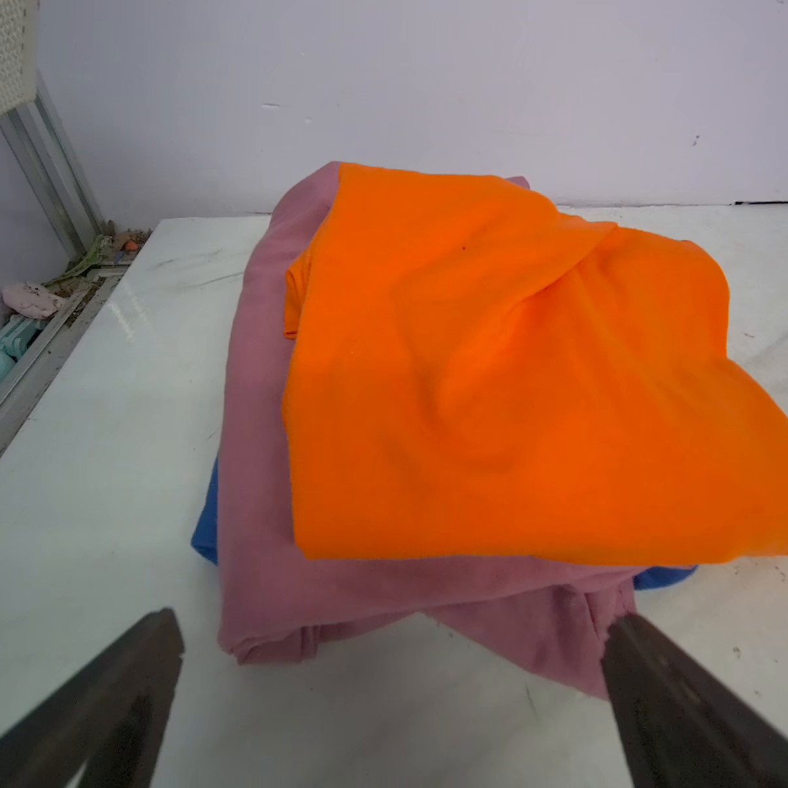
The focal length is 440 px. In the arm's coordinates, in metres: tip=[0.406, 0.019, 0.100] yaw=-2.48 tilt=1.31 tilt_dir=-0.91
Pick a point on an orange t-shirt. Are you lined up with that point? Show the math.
Orange t-shirt: pixel (520, 406)
Spot straight below the gripper: (404, 738)
Gap right in the picture ≈ 0.038 m
Gap up in the picture ≈ 0.062 m
Picture right, in the arm's axes = (cos(yaw), sin(yaw)) = (cos(-2.48), sin(-2.48)) = (-0.789, -0.614)
Picture up, in the arm's axes = (-sin(yaw), cos(yaw)) = (0.614, -0.789)
Move = gap right × picture right + gap up × picture up = 0.038 × (-0.789, -0.614) + 0.062 × (0.614, -0.789) = (0.008, -0.072) m
Goal = tip + move = (0.406, 0.019) + (0.008, -0.072) = (0.414, -0.053) m
Distance to move = √(0.008² + (-0.072)²) = 0.072 m
Lined up (within 0.02 m)? 0.072 ≥ 0.02, so no
